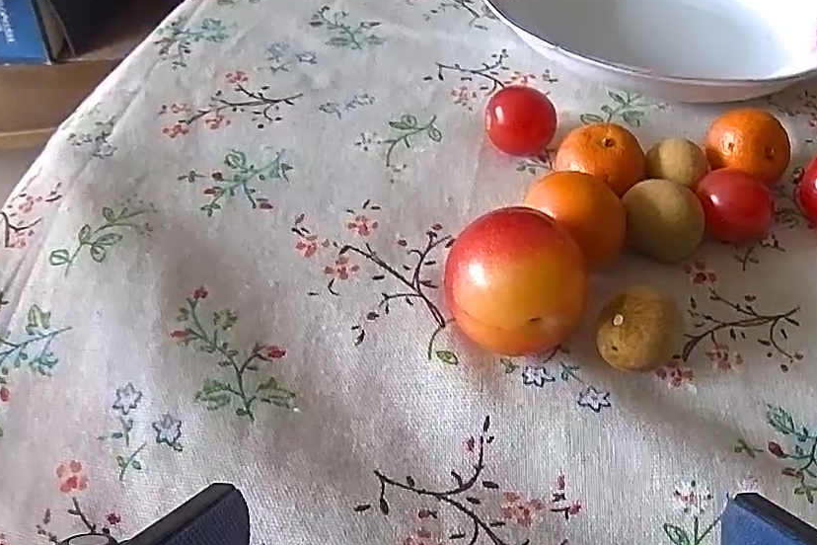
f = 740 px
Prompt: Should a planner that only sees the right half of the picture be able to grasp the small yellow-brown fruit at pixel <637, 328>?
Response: yes

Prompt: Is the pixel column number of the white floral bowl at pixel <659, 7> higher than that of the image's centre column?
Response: yes

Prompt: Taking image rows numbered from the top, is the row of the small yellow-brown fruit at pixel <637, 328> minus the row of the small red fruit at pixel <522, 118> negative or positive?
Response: positive

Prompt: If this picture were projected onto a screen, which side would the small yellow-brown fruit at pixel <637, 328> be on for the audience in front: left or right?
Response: right

